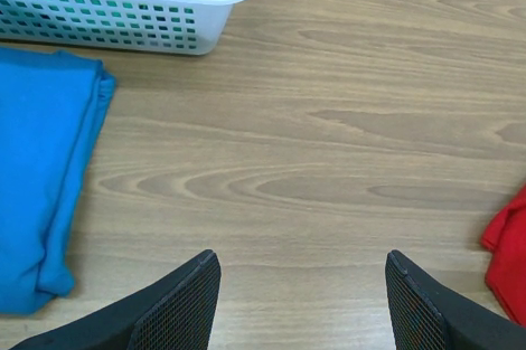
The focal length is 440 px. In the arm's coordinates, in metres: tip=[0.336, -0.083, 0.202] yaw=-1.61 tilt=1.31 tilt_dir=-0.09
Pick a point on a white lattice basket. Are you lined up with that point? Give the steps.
White lattice basket: at (6, 1)
Where the gripper would land if lowered straight down: (255, 337)
Error right in the image ≈ -0.191 m
Error up in the image ≈ 0.209 m
Image right, in the arm's axes = (cos(yaw), sin(yaw)) = (cos(-1.61), sin(-1.61)) = (-0.039, -0.999)
Image up, in the arm's axes = (-sin(yaw), cos(yaw)) = (0.999, -0.039)
Move = error right · image right + error up · image up = -0.191 · (-0.039, -0.999) + 0.209 · (0.999, -0.039) = (0.216, 0.183) m
Goal = tip + move = (0.336, -0.083) + (0.216, 0.183) = (0.552, 0.100) m
Distance to move = √(0.216² + 0.183²) = 0.283 m
Lined up (within 0.02 m)? 0.283 ≥ 0.02, so no
